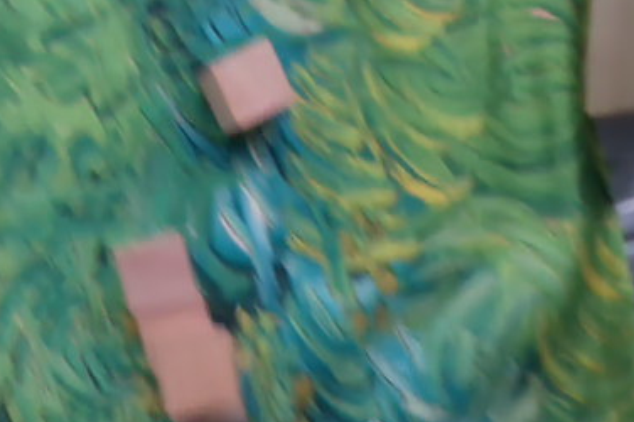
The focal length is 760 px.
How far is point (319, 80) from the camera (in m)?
0.36
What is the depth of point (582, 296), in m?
0.40
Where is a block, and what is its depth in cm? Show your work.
Location: (248, 90)
Opposite edges: (212, 106), (284, 69)
Size in pixels = sqrt((284 - 212)^2 + (106 - 69)^2) = 81 px
True size: about 3.6 cm
Distance = focal length * true size / size in pixels = 760 * 3.6 / 81 = 33.8 cm
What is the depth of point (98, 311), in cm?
35.1
